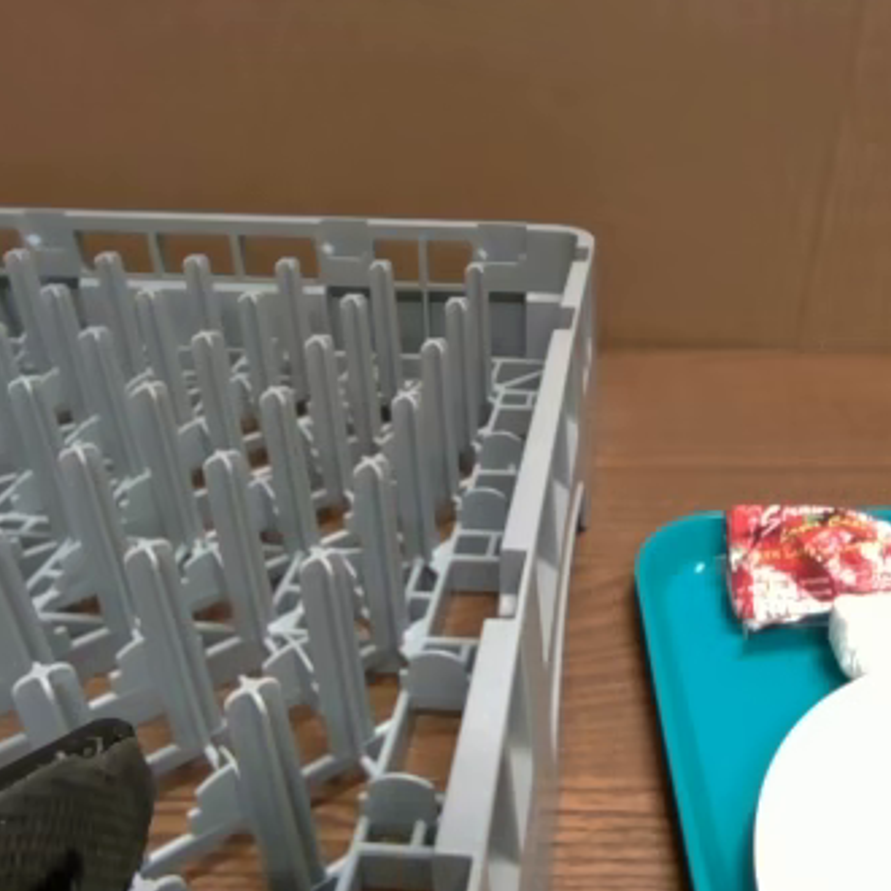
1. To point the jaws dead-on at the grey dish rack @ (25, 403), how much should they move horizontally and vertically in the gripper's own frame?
220 mm left, then 62 mm down
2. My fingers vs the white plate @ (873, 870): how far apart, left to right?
89 mm right
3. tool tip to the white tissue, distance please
249 mm
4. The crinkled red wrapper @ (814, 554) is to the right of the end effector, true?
yes
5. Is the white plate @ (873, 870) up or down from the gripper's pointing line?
down
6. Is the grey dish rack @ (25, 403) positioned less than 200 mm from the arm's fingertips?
no
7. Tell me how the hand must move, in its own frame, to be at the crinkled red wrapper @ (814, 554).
100 mm right, then 122 mm down, then 236 mm forward
